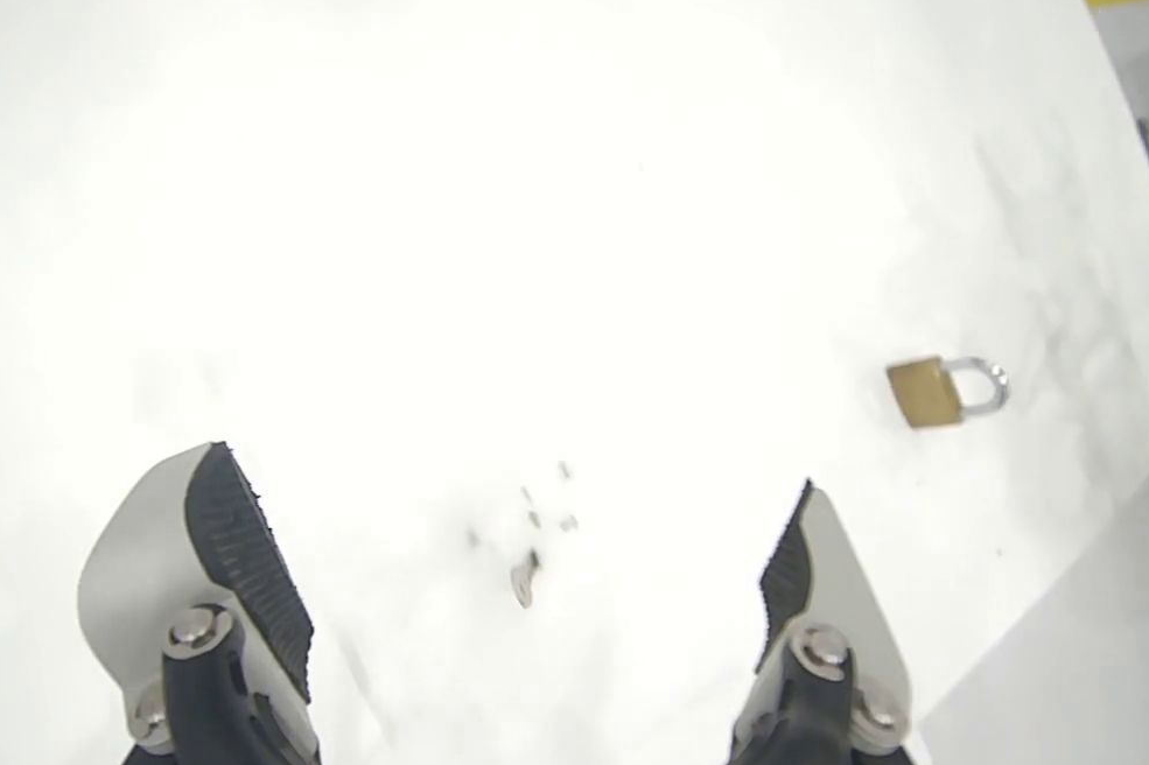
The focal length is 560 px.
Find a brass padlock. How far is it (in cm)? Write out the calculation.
Position in the image: (926, 390)
Edge pixels: (944, 359), (956, 423)
Span in pixels = √((956 - 944)² + (423 - 359)²) = 65 px
Actual span ≈ 3.9 cm
Depth = focal length × actual span / span in pixels = 560 × 3.9 / 65 = 33.6 cm
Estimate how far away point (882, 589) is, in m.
0.34
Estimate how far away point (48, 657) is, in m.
0.20
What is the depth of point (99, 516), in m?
0.21
